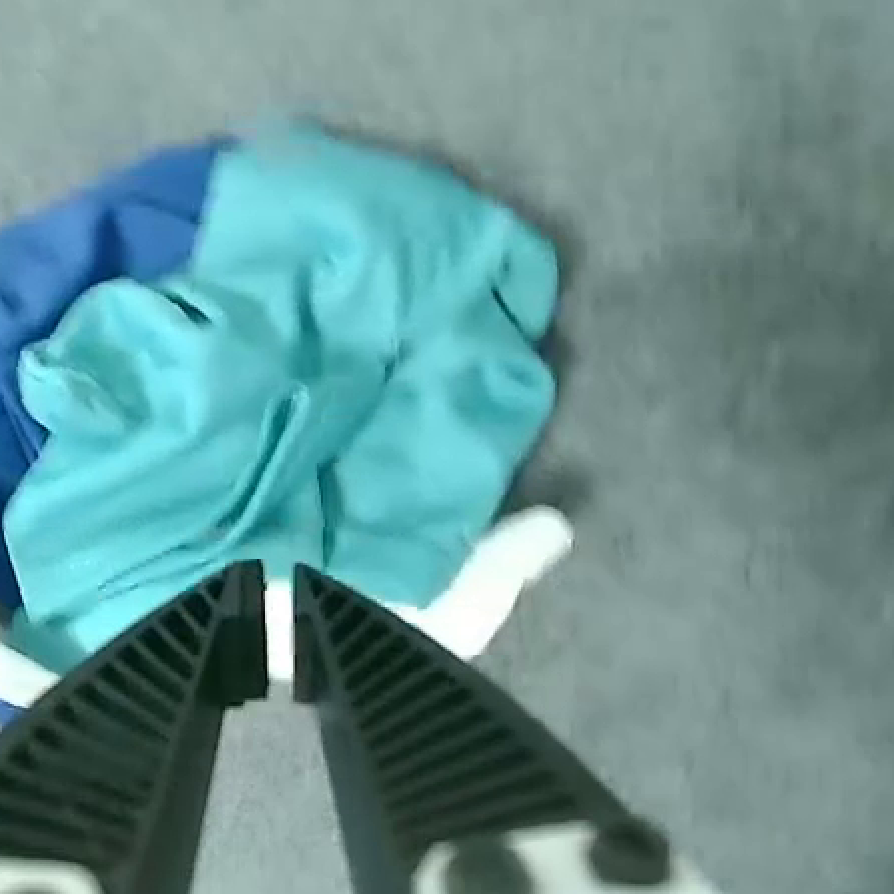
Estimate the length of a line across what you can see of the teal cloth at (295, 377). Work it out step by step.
Physical size ≈ 15.9 cm
Opposite edges: (42, 424), (541, 333)
Size in pixels = sqrt((541 - 42)^2 + (424 - 333)^2) = 507 px
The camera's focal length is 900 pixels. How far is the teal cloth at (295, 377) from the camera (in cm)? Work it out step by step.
Depth = focal length * physical size / size in pixels = 900 * 15.9 / 507 = 28.2 cm
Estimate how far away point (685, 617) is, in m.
0.282
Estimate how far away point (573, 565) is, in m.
0.294
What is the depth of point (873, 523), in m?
0.268
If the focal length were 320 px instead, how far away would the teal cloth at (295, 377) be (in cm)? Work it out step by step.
Depth = focal length * physical size / size in pixels = 320 * 15.9 / 507 = 10.0 cm
